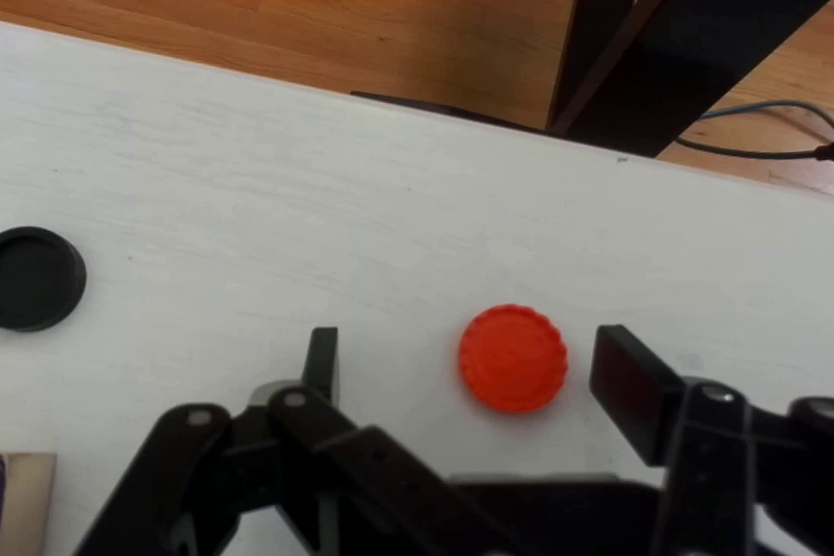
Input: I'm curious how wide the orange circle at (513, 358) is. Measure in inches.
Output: 1.3
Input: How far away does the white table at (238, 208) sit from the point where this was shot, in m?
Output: 0.182
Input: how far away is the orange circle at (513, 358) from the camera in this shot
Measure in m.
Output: 0.168
